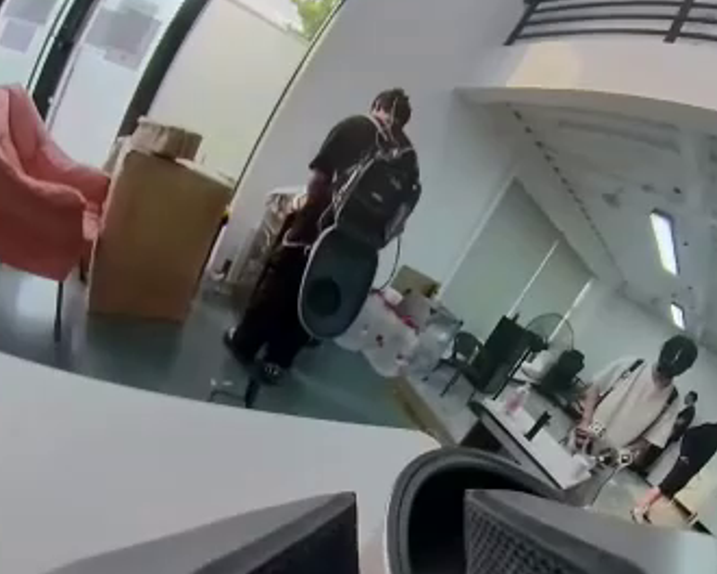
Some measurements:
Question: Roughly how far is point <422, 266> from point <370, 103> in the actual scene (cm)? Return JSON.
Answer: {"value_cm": 163.0}

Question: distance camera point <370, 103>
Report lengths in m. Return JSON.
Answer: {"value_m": 2.525}

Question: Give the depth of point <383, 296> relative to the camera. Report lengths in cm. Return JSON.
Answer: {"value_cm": 269.6}

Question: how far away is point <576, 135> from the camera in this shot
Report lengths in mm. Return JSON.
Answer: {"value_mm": 2460}

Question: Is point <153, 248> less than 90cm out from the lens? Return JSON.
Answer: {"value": false}

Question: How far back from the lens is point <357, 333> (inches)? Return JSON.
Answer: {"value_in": 100.3}

